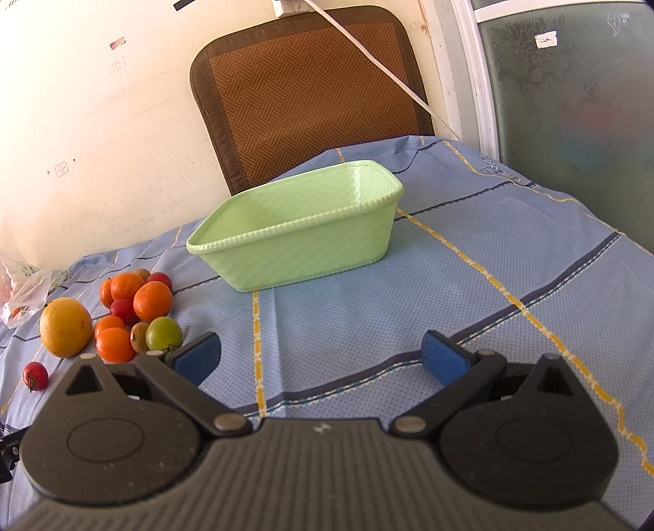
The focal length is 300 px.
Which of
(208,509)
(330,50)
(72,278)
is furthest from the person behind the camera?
(72,278)

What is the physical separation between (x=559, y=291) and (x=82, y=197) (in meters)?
0.698

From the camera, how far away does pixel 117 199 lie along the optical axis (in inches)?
18.68

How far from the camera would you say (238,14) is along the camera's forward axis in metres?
0.372

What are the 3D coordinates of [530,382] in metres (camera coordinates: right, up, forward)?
(0.056, -0.032, 0.062)

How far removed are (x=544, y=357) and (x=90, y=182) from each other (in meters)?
0.651

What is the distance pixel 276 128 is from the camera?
1.510 ft

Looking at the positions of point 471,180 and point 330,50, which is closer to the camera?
point 471,180

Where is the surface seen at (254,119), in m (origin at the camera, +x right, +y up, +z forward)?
(-0.105, 0.229, 0.448)

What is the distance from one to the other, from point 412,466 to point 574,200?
312 mm

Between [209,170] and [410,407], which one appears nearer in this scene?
[410,407]

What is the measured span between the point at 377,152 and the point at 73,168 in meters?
0.575

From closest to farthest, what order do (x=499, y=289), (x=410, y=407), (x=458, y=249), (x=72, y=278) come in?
1. (x=410, y=407)
2. (x=499, y=289)
3. (x=458, y=249)
4. (x=72, y=278)

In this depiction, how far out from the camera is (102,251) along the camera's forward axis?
50.9cm

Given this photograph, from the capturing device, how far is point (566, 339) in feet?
0.387

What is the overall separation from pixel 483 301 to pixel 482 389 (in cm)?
11.3

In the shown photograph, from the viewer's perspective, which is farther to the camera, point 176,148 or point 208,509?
point 176,148

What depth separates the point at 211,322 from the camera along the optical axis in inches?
8.47

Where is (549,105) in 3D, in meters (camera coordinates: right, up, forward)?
(0.313, 0.213, 0.284)

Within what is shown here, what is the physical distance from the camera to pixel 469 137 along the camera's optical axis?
1.609 feet

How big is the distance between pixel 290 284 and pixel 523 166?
42.2 cm

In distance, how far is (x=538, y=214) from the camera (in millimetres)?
226

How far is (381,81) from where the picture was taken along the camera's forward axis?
1.494ft
